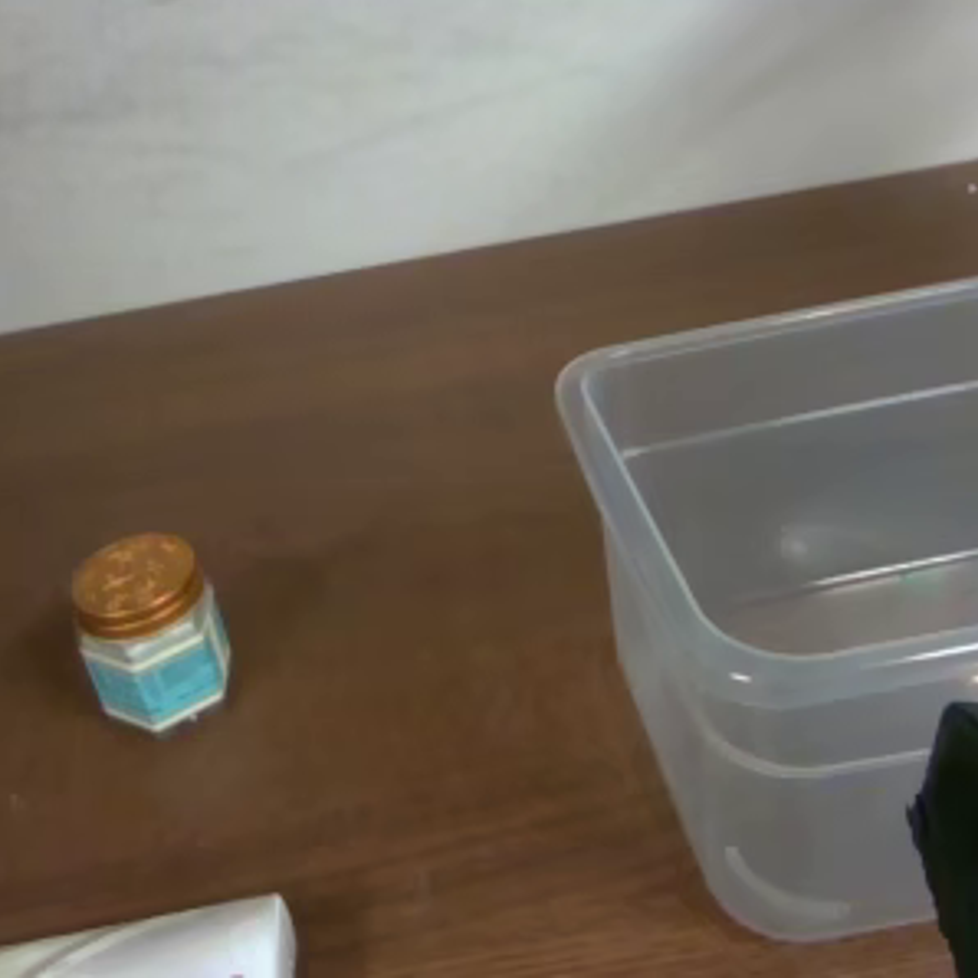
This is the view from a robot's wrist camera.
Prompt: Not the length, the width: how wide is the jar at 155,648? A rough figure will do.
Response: 4 cm

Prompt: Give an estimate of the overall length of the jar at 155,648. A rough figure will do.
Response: 6 cm

